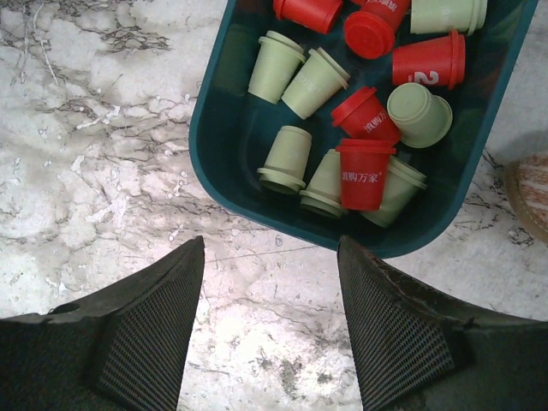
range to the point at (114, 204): 29.5 cm
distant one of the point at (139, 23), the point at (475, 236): the point at (139, 23)
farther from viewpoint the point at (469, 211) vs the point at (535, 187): the point at (469, 211)
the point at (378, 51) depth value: 22.8 cm
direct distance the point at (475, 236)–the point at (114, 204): 29.1 cm
